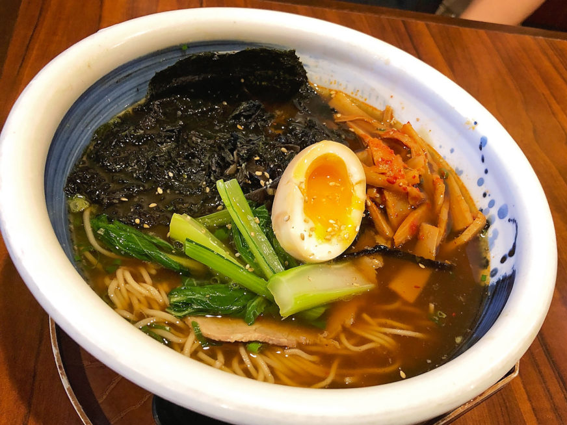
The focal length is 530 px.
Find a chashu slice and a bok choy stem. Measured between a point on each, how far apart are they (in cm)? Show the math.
Chashu slice: pixel (258, 332), depth ≈ 21.7 cm
Bok choy stem: pixel (316, 286), depth ≈ 22.4 cm
Offset across the image ≈ 3.0 cm
Depth offset = 22.4 - 21.7 = 0.7 cm
Straight-line distance = sqrt(offset across the image^2 + depth offset^2) = sqrt(3.0^2 + 0.7^2) = 3.1 cm
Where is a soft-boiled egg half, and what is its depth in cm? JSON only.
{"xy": [319, 201], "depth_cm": 23.9}
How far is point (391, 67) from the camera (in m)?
0.283
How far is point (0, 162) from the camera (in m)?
0.182
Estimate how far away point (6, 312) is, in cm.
21.4
